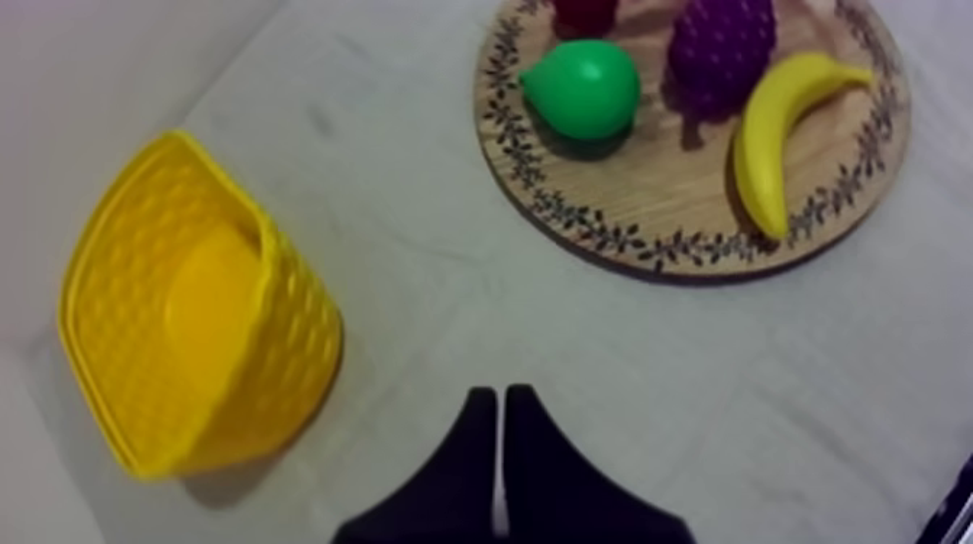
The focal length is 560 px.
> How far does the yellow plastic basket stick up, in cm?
around 11.7 cm
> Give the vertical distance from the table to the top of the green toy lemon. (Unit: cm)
around 6.2 cm
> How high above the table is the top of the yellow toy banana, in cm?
around 4.2 cm
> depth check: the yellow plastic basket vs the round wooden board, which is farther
the yellow plastic basket
